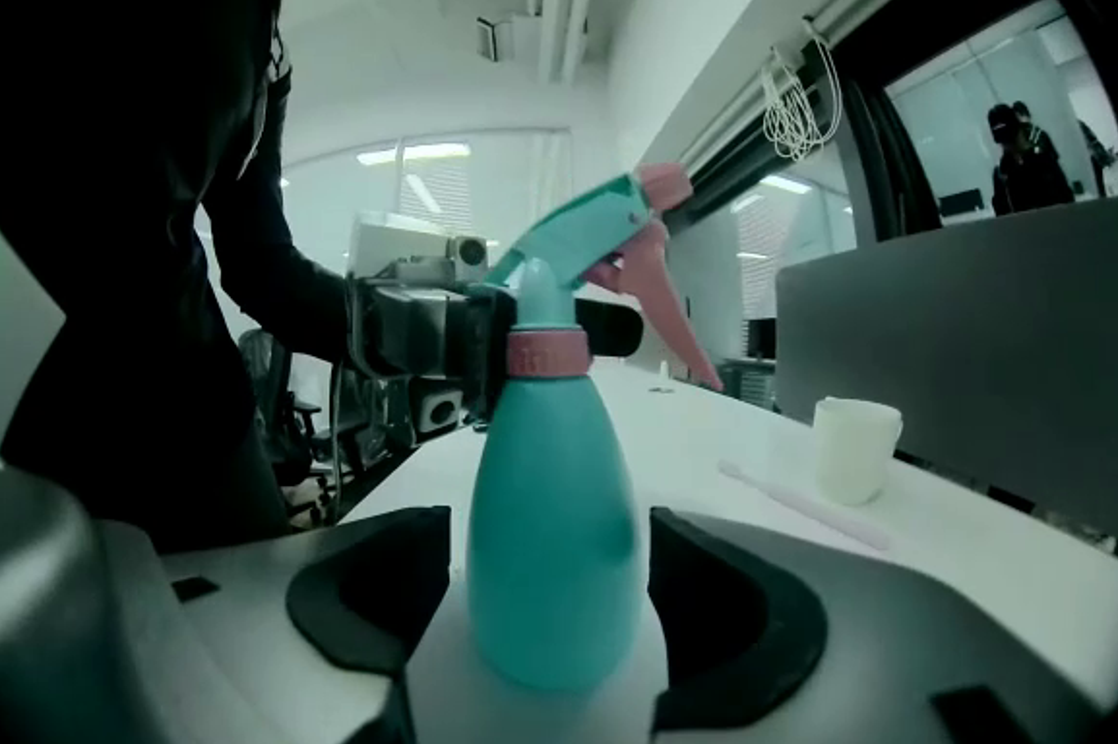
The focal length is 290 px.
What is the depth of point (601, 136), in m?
1.67
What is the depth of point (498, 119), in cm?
165.7
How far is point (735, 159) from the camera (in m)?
1.08
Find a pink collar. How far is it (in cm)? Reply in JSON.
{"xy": [545, 355], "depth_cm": 8.6}
